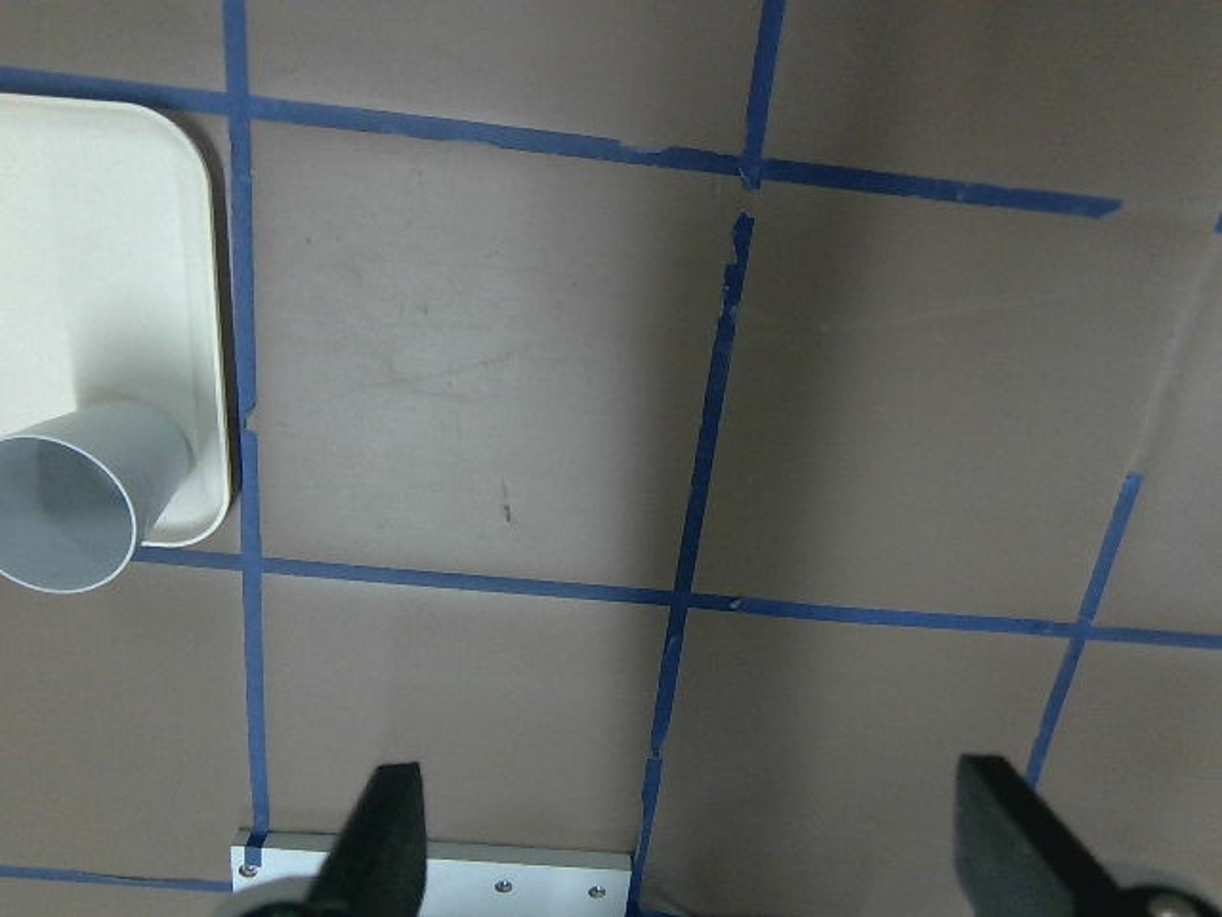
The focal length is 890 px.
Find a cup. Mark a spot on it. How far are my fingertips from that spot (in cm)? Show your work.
Where the fingertips would meet: at (684, 779), depth ~ 16.0 cm
Cup: at (65, 524), depth ~ 42.7 cm
Ahead = object depth - fingertip depth = 42.7 - 16.0 = 26.7 cm
Right of the fingertips ~ -27.9 cm
Down from the fingertips ~ -2.7 cm
Straight-line distance = sqrt(ahead**2 + right**2 + down**2) = sqrt(26.7**2 + (-27.9)**2 + (-2.7)**2) = 38.7 cm
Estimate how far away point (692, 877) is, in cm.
58.6
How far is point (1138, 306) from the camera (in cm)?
45.5
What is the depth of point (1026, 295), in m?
0.45
